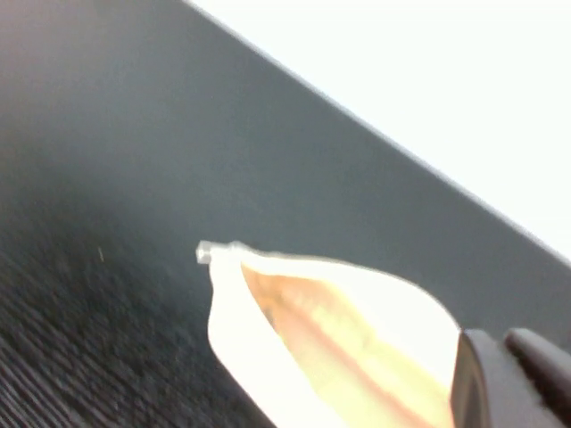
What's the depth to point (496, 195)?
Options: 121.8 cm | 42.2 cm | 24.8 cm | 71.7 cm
42.2 cm
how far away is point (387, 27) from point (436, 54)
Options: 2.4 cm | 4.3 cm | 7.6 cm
4.3 cm
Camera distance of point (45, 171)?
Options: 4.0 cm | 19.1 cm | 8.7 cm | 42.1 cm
42.1 cm
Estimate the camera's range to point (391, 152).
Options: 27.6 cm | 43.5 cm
43.5 cm
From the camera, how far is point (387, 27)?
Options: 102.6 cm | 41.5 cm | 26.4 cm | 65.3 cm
41.5 cm
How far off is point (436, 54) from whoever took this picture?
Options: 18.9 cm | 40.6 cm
40.6 cm
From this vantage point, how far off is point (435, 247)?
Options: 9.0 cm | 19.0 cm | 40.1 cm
40.1 cm
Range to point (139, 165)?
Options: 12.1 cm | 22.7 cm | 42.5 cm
42.5 cm
